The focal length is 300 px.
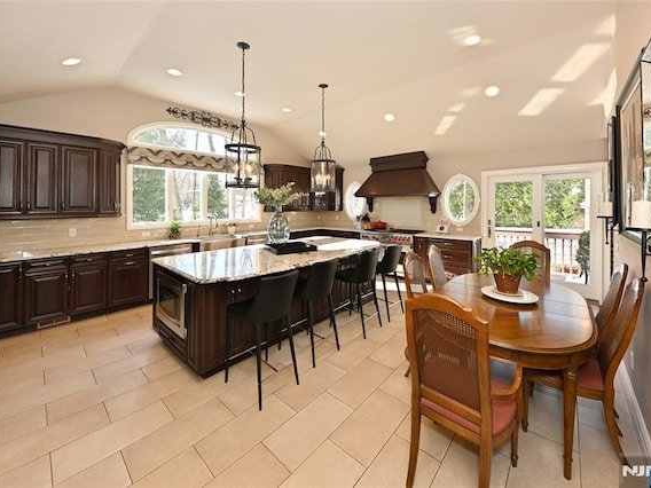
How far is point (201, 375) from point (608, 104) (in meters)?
5.81

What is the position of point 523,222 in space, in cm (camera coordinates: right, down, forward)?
(353, -38, 531)

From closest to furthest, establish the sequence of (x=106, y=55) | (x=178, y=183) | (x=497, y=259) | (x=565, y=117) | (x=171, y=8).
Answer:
(x=497, y=259) → (x=171, y=8) → (x=106, y=55) → (x=565, y=117) → (x=178, y=183)

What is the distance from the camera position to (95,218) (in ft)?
14.7

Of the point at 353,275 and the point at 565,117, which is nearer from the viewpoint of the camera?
the point at 353,275

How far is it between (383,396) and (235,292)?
61.3 inches

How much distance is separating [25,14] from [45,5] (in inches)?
7.6

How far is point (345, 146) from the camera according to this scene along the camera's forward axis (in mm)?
6856

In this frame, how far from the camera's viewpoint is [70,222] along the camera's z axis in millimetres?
4317

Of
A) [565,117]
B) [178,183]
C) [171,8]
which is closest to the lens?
[171,8]

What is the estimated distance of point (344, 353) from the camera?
10.2 feet

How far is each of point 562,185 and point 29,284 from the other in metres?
7.69

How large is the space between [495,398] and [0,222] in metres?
5.59

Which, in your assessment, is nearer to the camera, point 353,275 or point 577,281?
point 353,275

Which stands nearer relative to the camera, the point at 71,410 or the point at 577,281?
the point at 71,410

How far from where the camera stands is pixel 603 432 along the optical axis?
2.00 meters

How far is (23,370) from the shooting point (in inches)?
107

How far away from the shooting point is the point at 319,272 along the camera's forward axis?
2869mm

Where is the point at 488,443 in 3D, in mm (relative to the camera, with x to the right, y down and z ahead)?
(737, 903, 1344)

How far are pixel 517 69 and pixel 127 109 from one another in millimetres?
5731

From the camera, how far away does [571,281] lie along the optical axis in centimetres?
496

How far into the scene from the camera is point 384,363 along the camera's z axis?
2.90m

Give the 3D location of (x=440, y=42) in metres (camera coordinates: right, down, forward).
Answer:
(1.30, -2.28, 3.37)
